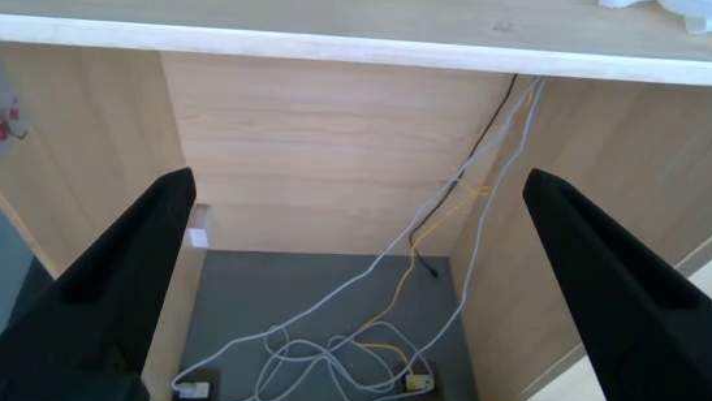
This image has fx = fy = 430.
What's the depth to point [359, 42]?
roughly 29.5cm
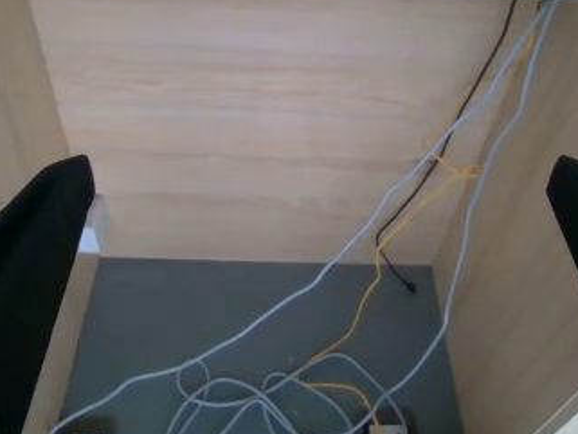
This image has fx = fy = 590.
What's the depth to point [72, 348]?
roughly 119.1cm
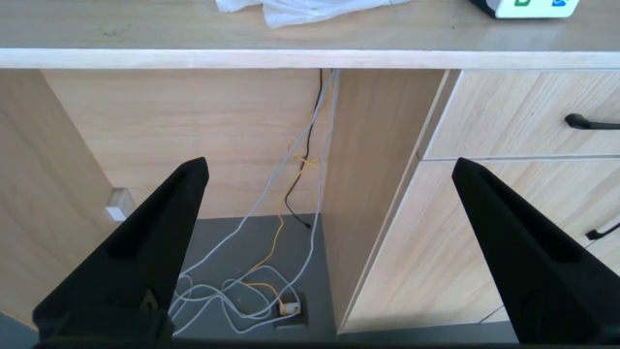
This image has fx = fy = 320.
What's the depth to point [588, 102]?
roughly 37.4cm
